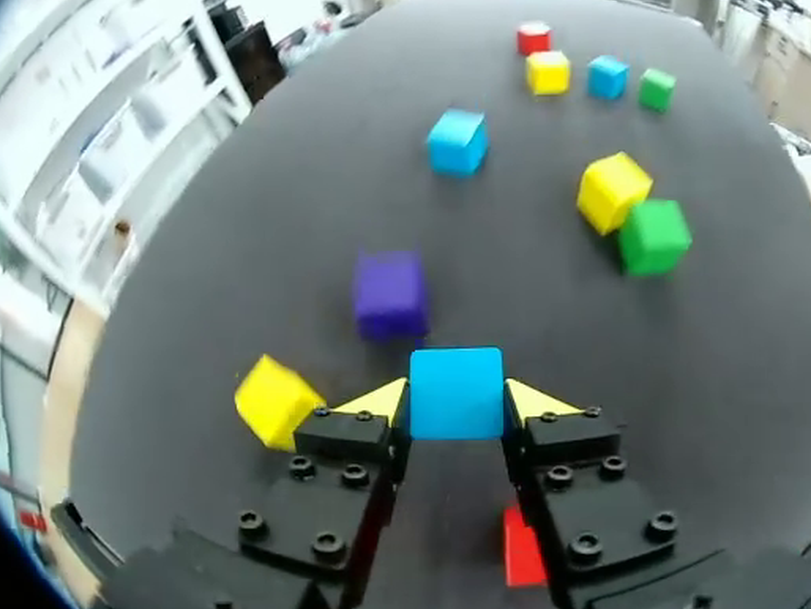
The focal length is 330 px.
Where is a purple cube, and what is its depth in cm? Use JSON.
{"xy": [388, 286], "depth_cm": 15.5}
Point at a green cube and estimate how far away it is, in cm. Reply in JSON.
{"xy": [655, 239], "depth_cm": 15.1}
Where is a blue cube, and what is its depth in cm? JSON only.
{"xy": [456, 384], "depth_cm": 10.5}
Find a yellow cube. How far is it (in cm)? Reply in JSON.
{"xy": [614, 183], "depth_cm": 17.2}
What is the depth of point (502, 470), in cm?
12.9
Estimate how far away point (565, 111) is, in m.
0.27
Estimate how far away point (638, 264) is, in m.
0.16
